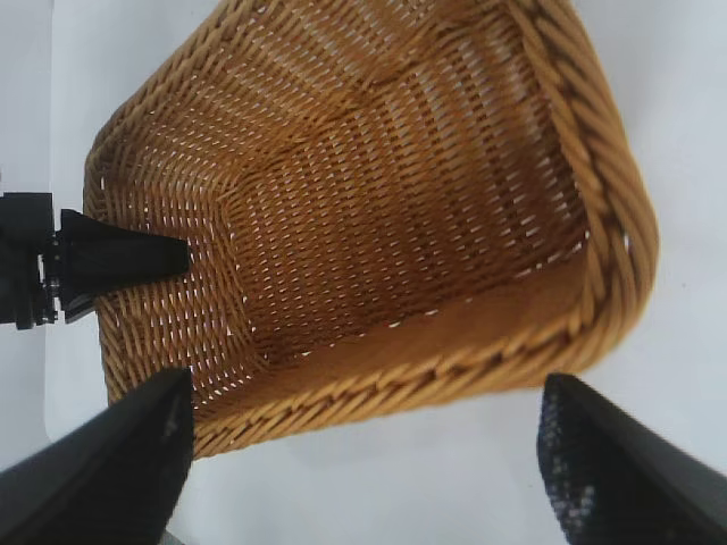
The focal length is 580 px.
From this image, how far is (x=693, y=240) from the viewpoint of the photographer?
253 millimetres

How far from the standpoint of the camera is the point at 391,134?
332mm

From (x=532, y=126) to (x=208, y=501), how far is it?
40.1 cm

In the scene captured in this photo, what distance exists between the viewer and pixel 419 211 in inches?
12.65

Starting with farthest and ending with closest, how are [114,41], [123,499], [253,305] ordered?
[114,41], [253,305], [123,499]

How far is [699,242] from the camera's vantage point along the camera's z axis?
9.95 inches

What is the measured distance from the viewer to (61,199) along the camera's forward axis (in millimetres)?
622

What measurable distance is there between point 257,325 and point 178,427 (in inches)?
11.03

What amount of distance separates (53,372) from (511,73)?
594 millimetres

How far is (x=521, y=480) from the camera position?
0.305m

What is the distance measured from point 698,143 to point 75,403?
0.614 meters

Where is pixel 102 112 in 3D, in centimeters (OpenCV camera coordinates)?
(-26.9, -15.4, 56.2)

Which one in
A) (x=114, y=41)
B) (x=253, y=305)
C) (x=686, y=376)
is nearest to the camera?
(x=686, y=376)

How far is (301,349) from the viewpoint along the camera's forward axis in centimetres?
37.2

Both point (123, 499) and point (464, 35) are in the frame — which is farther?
point (464, 35)

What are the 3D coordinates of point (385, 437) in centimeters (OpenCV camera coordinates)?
(0.6, 10.6, 35.8)

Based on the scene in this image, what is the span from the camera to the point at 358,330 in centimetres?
34.7

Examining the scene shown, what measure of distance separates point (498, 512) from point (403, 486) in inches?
2.45

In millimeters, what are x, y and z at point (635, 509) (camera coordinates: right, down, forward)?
(37, 35, 84)

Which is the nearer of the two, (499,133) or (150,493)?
(150,493)

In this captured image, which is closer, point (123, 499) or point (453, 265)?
point (123, 499)

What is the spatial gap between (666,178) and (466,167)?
0.094 m

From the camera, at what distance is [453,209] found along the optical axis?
0.308 m
